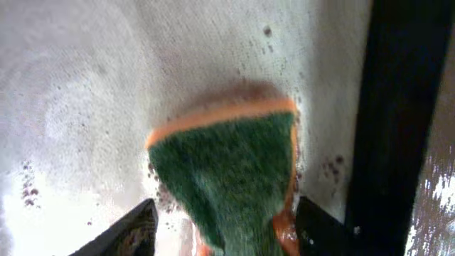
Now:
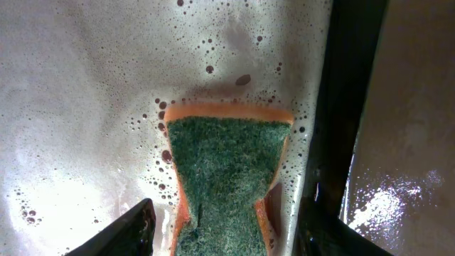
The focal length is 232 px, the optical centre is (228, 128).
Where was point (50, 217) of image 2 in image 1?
[50, 237]
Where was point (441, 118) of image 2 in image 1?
out of view
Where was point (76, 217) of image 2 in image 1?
[78, 237]
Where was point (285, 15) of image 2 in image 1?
out of view
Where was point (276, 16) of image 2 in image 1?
out of view
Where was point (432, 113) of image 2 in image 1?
out of view
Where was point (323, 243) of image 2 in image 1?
on the gripper
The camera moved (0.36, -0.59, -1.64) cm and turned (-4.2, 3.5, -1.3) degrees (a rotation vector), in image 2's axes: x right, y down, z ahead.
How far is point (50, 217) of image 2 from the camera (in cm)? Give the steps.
Match in image 1: (50, 237)
Lens distortion: small
Without the rotation = (50, 237) rotated by (4.2, -3.5, 1.3) degrees = (30, 218)
Parallax in x = 30 − 50 = -20 px
Pixels from centre = 30 − 228 = -198 px
Depth = (focal length × move right − pixels from centre × move ahead) / parallax = (232 × 0.36 − (-198) × (-1.64)) / (-20) = (83.52 − 324.72) / (-20) = -241.2 / (-20) = 12.1 cm
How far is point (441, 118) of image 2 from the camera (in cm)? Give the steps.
Match in image 1: out of view, so can't triangulate
Estimated depth ≈ 11.5 cm
